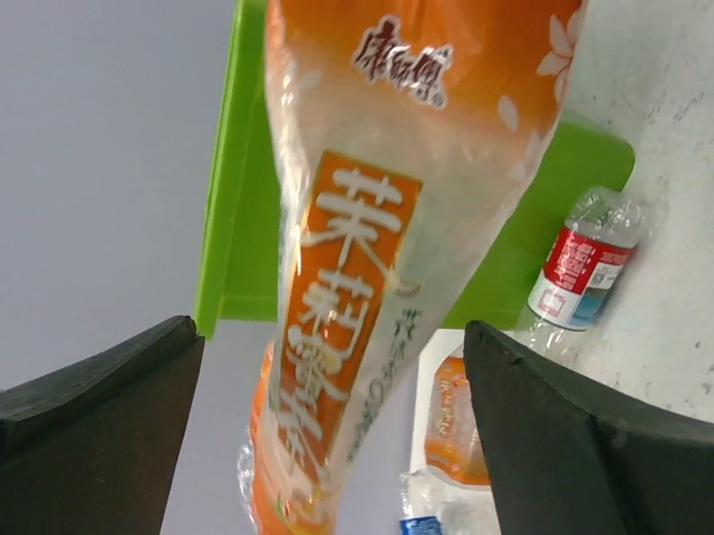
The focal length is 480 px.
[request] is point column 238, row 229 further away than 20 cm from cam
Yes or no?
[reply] Yes
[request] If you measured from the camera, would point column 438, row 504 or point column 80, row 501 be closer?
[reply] I'd say point column 80, row 501.
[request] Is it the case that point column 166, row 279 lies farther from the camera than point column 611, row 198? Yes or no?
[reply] Yes
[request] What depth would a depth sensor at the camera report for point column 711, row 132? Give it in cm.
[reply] 39.9 cm, roughly.
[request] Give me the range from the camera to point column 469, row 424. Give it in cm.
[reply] I'd estimate 56.0 cm.
